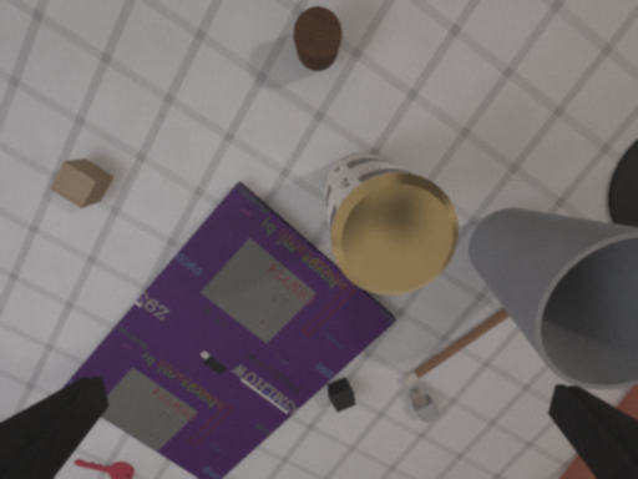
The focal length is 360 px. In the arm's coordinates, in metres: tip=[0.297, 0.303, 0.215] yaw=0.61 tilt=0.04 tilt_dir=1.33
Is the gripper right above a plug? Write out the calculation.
Plug: pixel (424, 406)
Where the gripper would land: (318, 206)
Gap right in the picture ≈ 0.093 m
Gap up in the picture ≈ -0.179 m
Picture right, in the arm's axes = (cos(yaw), sin(yaw)) = (cos(0.61), sin(0.61)) = (0.820, 0.573)
Picture up, in the arm's axes = (-sin(yaw), cos(yaw)) = (-0.573, 0.820)
Move = gap right × picture right + gap up × picture up = 0.093 × (0.820, 0.573) + (-0.179) × (-0.573, 0.820) = (0.179, -0.093) m
Goal = tip + move = (0.297, 0.303) + (0.179, -0.093) = (0.476, 0.210) m
Length of the move = √(0.179² + (-0.093)²) = 0.202 m
Lined up (within 0.02 m)? 0.202 ≥ 0.02, so no
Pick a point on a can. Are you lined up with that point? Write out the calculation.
Can: pixel (388, 225)
Where the gripper would land: (318, 206)
Gap right in the picture ≈ 0.027 m
Gap up in the picture ≈ 0.021 m (measured in the arm's xy plane; from this camera angle, the point appears below the landing spot)
Picture right, in the arm's axes = (cos(yaw), sin(yaw)) = (cos(0.61), sin(0.61)) = (0.820, 0.573)
Picture up, in the arm's axes = (-sin(yaw), cos(yaw)) = (-0.573, 0.820)
Move = gap right × picture right + gap up × picture up = 0.027 × (0.820, 0.573) + 0.021 × (-0.573, 0.820) = (0.010, 0.033) m
Goal = tip + move = (0.297, 0.303) + (0.010, 0.033) = (0.307, 0.336) m
Length of the move = √(0.010² + 0.033²) = 0.034 m
Lined up (within 0.02 m)? 0.034 ≥ 0.02, so no
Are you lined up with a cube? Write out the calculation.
Cube: pixel (340, 394)
Where the gripper would land: (318, 206)
Gap right in the picture ≈ 0.018 m
Gap up in the picture ≈ -0.160 m
Picture right, in the arm's axes = (cos(yaw), sin(yaw)) = (cos(0.61), sin(0.61)) = (0.820, 0.573)
Picture up, in the arm's axes = (-sin(yaw), cos(yaw)) = (-0.573, 0.820)
Move = gap right × picture right + gap up × picture up = 0.018 × (0.820, 0.573) + (-0.160) × (-0.573, 0.820) = (0.106, -0.121) m
Goal = tip + move = (0.297, 0.303) + (0.106, -0.121) = (0.403, 0.182) m
Length of the move = √(0.106² + (-0.121)²) = 0.161 m
Lined up (within 0.02 m)? 0.161 ≥ 0.02, so no
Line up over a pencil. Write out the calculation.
Pencil: pixel (456, 347)
Where the gripper would land: (318, 206)
Gap right in the picture ≈ 0.118 m
Gap up in the picture ≈ -0.121 m
Picture right, in the arm's axes = (cos(yaw), sin(yaw)) = (cos(0.61), sin(0.61)) = (0.820, 0.573)
Picture up, in the arm's axes = (-sin(yaw), cos(yaw)) = (-0.573, 0.820)
Move = gap right × picture right + gap up × picture up = 0.118 × (0.820, 0.573) + (-0.121) × (-0.573, 0.820) = (0.166, -0.032) m
Goal = tip + move = (0.297, 0.303) + (0.166, -0.032) = (0.463, 0.271) m
Length of the move = √(0.166² + (-0.032)²) = 0.169 m
Lined up already (within 0.02 m)? 0.169 ≥ 0.02, so no
